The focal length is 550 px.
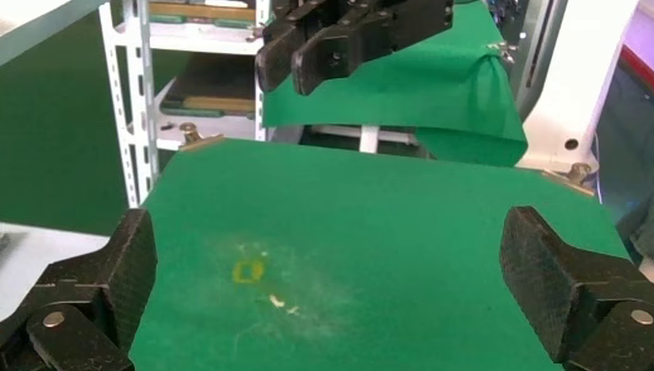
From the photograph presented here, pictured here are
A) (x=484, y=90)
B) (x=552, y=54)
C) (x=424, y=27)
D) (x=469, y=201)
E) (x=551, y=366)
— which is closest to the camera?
(x=424, y=27)

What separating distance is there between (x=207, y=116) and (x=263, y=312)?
1.440m

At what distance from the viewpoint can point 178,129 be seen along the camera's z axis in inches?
71.09

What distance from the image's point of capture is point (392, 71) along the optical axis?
4.416ft

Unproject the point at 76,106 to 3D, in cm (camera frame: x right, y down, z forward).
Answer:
(-125.1, -39.3, 264.5)

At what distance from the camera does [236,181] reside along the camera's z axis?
2.390 feet

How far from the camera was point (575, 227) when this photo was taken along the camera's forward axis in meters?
0.716

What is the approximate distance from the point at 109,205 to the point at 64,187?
8.86 inches

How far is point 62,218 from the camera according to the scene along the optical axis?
1956 mm

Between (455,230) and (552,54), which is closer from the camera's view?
(455,230)

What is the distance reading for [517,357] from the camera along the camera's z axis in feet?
1.746

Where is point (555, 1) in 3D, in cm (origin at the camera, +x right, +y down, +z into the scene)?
(74.1, -60.0, 184.4)

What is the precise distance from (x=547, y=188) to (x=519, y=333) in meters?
0.293

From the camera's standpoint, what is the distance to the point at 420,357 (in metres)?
0.518

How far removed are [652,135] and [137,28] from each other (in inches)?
126.54

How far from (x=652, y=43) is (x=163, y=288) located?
3.933 metres

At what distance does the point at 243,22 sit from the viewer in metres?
1.635

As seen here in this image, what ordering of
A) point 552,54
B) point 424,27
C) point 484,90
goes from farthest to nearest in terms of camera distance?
point 552,54 > point 484,90 > point 424,27

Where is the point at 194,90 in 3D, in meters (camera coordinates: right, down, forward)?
(-0.482, -0.345, 1.959)

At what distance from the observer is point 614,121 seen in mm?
3231

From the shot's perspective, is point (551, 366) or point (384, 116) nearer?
point (551, 366)

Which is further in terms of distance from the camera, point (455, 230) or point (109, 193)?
point (109, 193)

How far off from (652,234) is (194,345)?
1.580 metres
